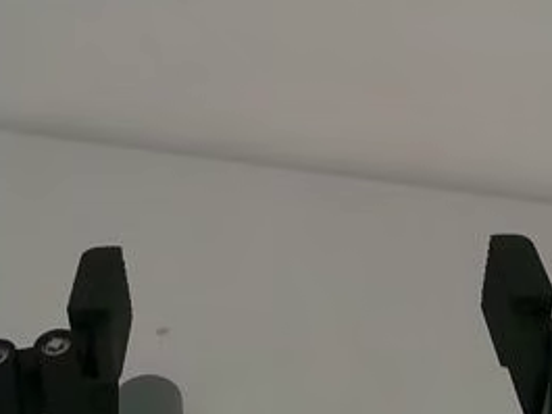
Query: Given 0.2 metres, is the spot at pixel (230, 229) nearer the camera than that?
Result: no
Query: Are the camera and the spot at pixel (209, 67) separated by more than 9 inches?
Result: yes
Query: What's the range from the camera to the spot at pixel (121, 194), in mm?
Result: 455 millimetres
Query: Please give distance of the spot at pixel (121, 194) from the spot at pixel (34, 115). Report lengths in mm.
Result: 100 millimetres
